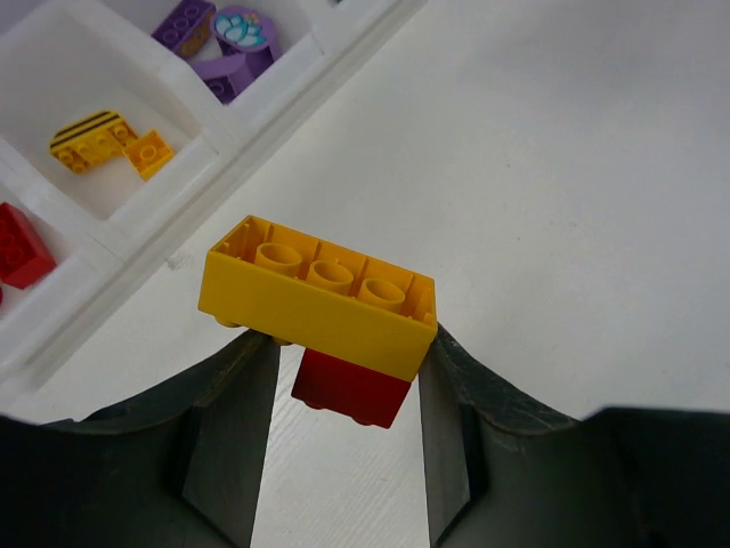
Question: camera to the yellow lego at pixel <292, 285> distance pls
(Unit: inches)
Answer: About 4.5 inches

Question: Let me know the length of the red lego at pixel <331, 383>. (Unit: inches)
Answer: About 1.2 inches

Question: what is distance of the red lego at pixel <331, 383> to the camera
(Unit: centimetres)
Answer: About 12.9 centimetres

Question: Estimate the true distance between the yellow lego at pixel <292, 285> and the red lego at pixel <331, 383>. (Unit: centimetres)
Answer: About 3.3 centimetres

